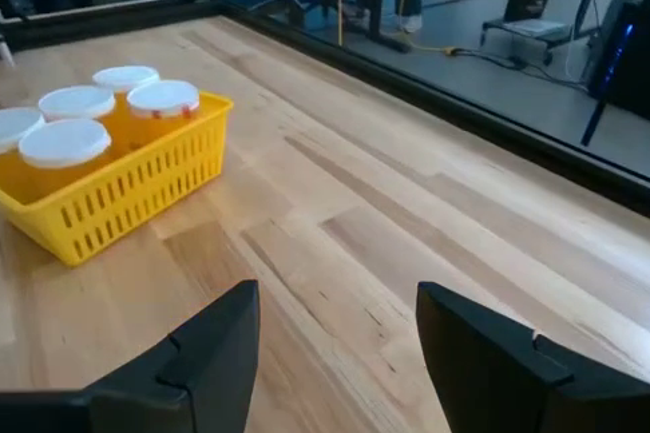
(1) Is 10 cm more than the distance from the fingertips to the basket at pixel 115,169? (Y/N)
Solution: N
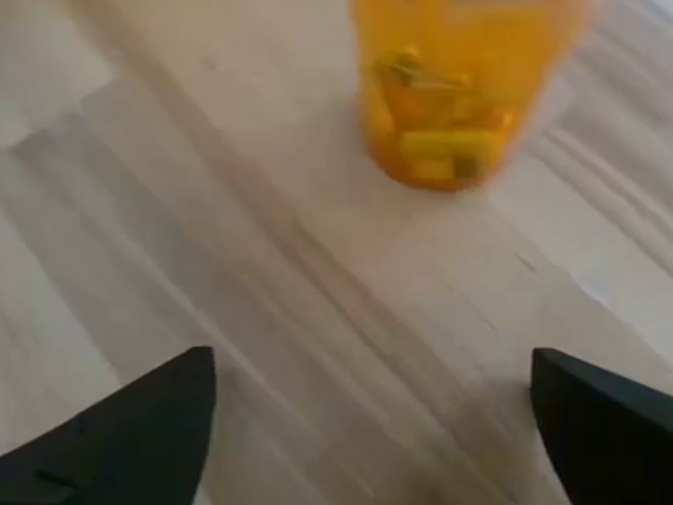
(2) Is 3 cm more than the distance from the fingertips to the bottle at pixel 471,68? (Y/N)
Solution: N
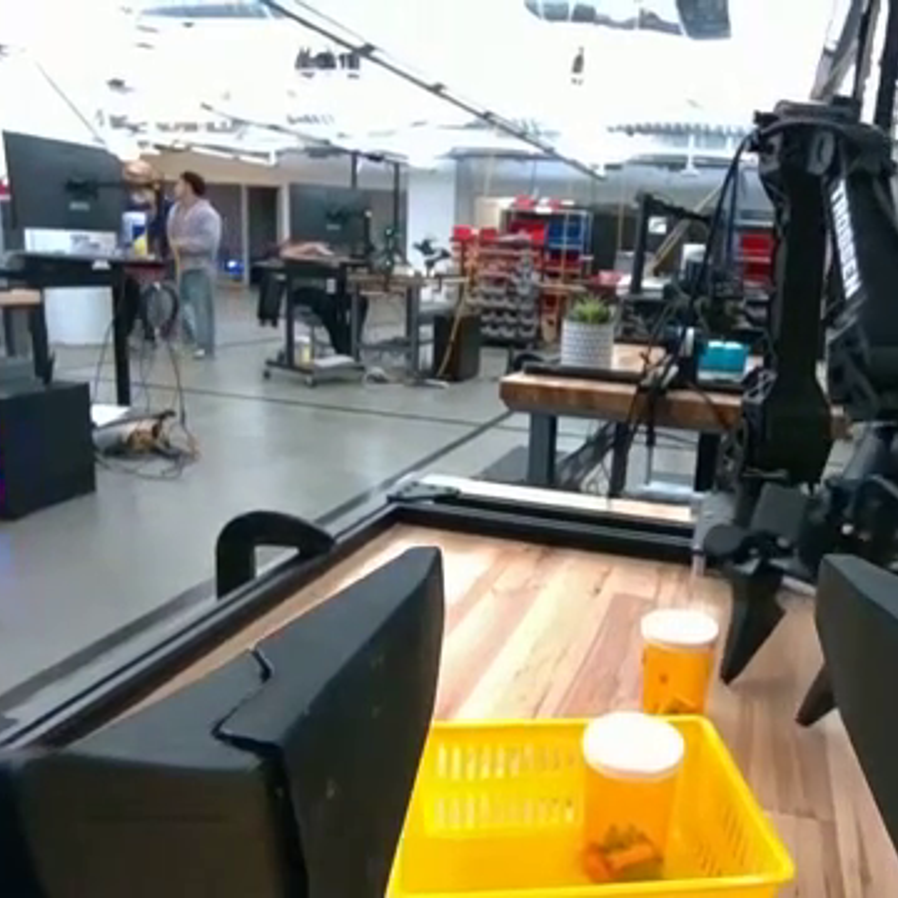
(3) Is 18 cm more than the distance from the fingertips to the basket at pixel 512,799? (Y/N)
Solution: N
